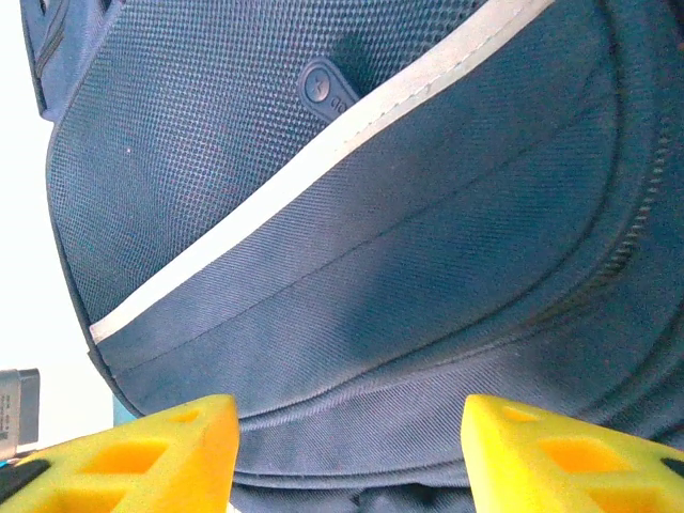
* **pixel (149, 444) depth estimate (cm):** 7.2
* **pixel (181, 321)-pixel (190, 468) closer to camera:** pixel (190, 468)
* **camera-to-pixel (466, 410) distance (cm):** 9.0
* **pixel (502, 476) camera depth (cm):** 7.2
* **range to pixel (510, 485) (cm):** 6.9
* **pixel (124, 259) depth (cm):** 17.7
